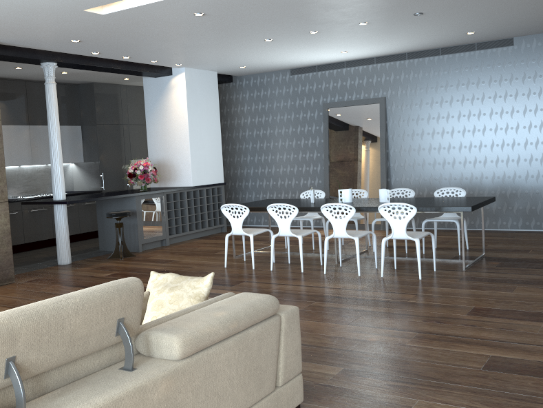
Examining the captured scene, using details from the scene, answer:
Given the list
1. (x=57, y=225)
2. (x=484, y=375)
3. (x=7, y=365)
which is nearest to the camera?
(x=7, y=365)

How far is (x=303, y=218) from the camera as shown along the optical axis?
901 cm

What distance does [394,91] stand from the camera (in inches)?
411

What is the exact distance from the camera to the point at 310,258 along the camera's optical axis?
26.8 ft

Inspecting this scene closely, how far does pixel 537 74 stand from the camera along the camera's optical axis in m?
9.23

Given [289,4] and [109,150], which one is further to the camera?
[109,150]

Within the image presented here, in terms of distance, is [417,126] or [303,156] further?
[303,156]

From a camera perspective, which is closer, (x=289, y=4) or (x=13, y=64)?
(x=289, y=4)

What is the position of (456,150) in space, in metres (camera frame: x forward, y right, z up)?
(9.99, 3.04, 0.88)

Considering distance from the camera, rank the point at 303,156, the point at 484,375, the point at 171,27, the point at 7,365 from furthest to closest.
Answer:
the point at 303,156 → the point at 171,27 → the point at 484,375 → the point at 7,365

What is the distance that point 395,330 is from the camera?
4.78 meters

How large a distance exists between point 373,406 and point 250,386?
33.1 inches

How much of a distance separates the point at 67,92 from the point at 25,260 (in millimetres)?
3710

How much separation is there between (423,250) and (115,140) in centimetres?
684

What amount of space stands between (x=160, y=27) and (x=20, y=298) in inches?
137

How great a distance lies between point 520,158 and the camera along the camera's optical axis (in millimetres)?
9479

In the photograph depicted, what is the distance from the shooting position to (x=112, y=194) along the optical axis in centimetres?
966

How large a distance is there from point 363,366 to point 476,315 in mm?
1486

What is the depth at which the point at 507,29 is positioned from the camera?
8688 millimetres

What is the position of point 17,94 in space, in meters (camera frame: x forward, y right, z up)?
(10.76, -4.49, 1.94)

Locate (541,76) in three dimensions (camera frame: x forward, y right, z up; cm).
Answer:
(921, 409, 192)

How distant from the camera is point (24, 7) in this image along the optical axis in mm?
5987

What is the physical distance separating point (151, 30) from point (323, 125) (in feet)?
14.8
